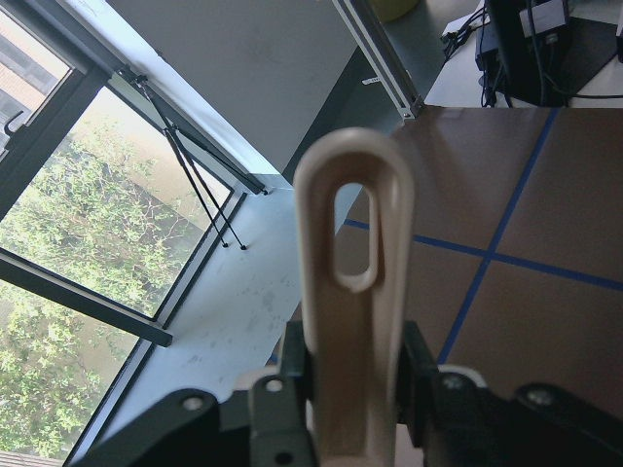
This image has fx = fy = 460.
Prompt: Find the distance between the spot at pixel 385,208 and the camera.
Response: Depth: 11.8 cm.

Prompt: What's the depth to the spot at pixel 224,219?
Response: It's roughly 214.6 cm from the lens.

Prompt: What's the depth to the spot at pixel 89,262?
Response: Estimated at 185.8 cm.

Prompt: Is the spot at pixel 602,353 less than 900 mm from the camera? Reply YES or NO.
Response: YES

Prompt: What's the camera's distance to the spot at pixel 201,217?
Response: About 217.5 cm.

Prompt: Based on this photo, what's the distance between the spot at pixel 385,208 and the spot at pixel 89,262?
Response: That's roughly 199.0 cm.

